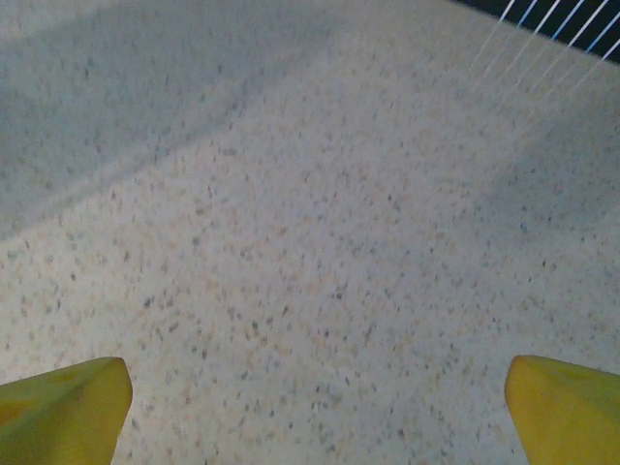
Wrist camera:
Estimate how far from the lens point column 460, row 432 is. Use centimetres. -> approximately 16.5 cm
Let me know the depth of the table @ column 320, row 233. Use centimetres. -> approximately 20.2 cm
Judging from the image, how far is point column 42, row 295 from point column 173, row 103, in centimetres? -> approximately 13.1 cm
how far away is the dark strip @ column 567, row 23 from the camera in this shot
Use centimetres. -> approximately 36.7 cm
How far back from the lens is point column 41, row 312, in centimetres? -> approximately 15.4 cm
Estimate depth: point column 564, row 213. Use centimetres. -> approximately 25.0 cm
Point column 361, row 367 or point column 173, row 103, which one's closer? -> point column 361, row 367
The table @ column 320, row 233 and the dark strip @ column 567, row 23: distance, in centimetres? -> approximately 36.1 cm
